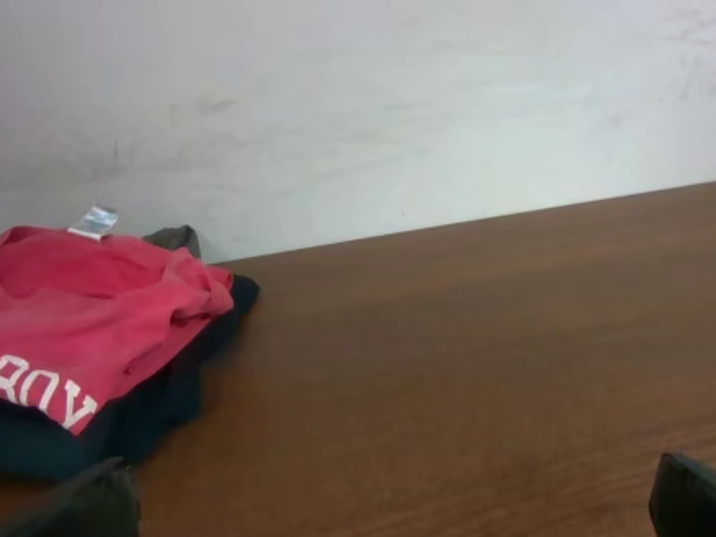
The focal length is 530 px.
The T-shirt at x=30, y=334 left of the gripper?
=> Yes.
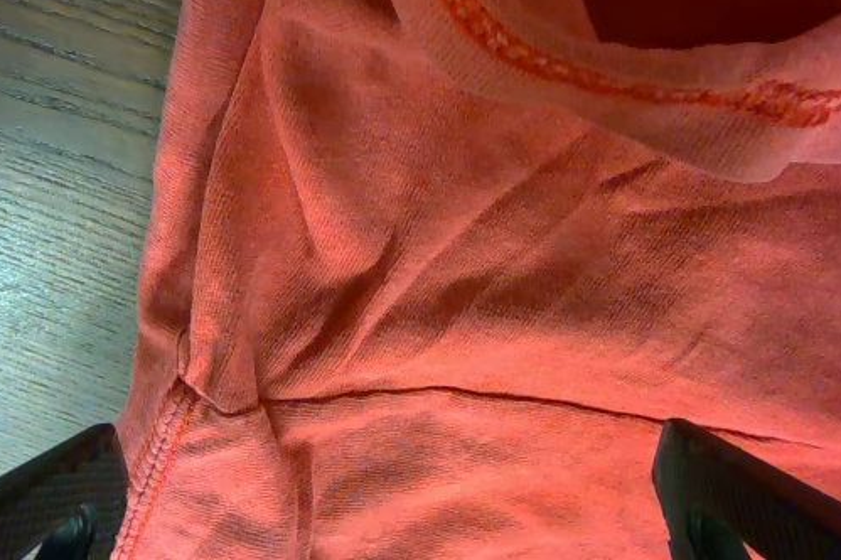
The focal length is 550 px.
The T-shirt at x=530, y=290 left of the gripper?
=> No.
